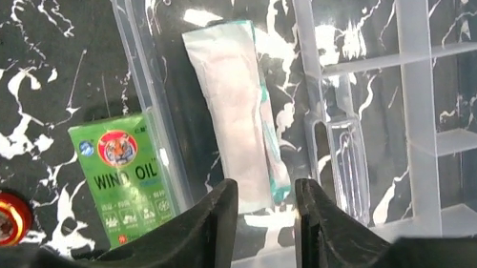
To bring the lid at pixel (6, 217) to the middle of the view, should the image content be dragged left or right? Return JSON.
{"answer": "right"}

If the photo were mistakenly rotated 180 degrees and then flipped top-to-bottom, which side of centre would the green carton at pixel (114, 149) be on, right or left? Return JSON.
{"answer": "right"}

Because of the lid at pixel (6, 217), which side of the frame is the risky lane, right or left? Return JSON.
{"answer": "left"}

